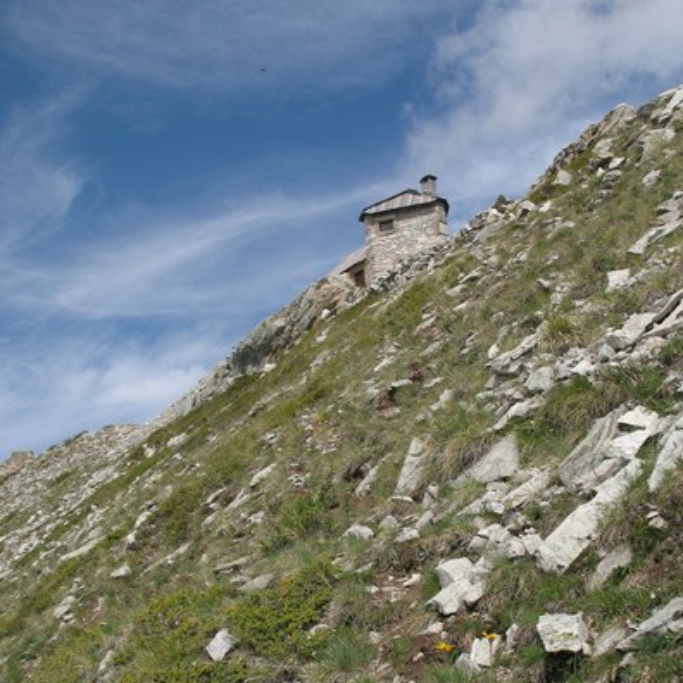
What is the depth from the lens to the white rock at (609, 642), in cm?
593.8
